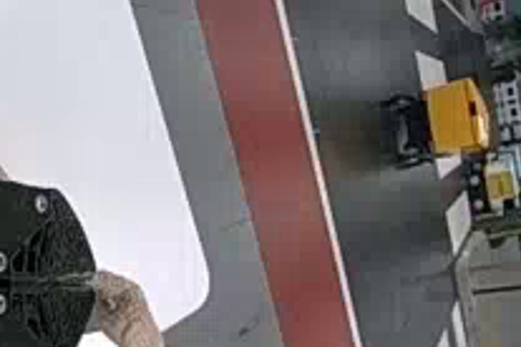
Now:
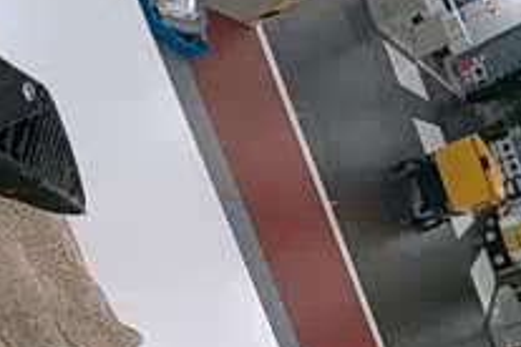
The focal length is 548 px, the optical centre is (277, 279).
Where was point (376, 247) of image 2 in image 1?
[354, 178]
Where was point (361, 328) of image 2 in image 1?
[325, 253]
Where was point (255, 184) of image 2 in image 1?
[240, 106]
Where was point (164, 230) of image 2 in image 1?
[129, 171]
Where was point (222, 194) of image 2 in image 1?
[207, 113]
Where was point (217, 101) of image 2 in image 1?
[213, 18]
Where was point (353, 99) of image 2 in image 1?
[355, 25]
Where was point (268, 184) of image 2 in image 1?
[253, 107]
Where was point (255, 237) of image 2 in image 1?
[234, 157]
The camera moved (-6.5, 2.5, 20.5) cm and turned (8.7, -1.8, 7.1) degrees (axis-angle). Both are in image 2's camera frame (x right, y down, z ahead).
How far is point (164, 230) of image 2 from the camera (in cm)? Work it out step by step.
In image 1: (129, 171)
Lens distortion: small
With the camera's turn undone = (129, 171) rotated by (-8.7, 1.8, -7.1) degrees = (143, 273)
Disparity in y = 273 − 230 = 43 px
Pixels from centre = 273 − 279 = -6 px
Depth = (focal length × move down − pixels from centre × move ahead) ÷ disparity = (548 × 2.5 − (-6) × 20.5) ÷ 43 = (1370 − (-123)) ÷ 43 = 1493 ÷ 43 = 34.7 cm
